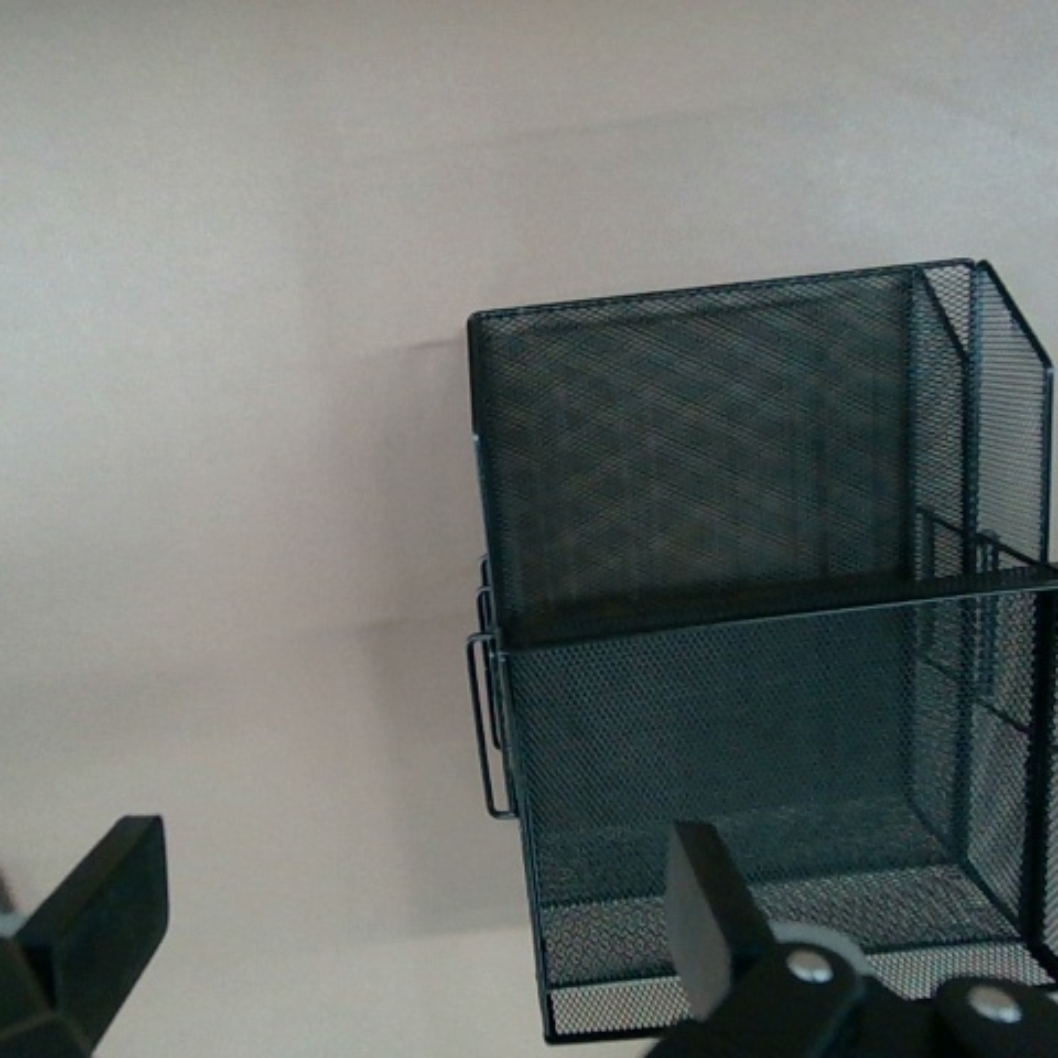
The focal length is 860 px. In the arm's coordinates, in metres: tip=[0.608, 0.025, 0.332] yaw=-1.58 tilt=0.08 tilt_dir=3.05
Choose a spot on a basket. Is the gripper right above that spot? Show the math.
Basket: pixel (776, 611)
Spot straight below the gripper: (460, 524)
Offset right in the picture ≈ 0.133 m
Offset up in the picture ≈ -0.011 m
Picture right, in the arm's axes = (cos(yaw), sin(yaw)) = (cos(-1.58), sin(-1.58)) = (-0.009, -1.000)
Picture up, in the arm's axes = (-sin(yaw), cos(yaw)) = (1.000, -0.009)
Move = offset right × picture right + offset up × picture up = 0.133 × (-0.009, -1.000) + (-0.011) × (1.000, -0.009) = (-0.012, -0.133) m
Goal = tip + move = (0.608, 0.025) + (-0.012, -0.133) = (0.596, -0.108) m
Distance to move = √((-0.012)² + (-0.133)²) = 0.134 m
Lined up (within 0.02 m)? 0.134 ≥ 0.02, so no
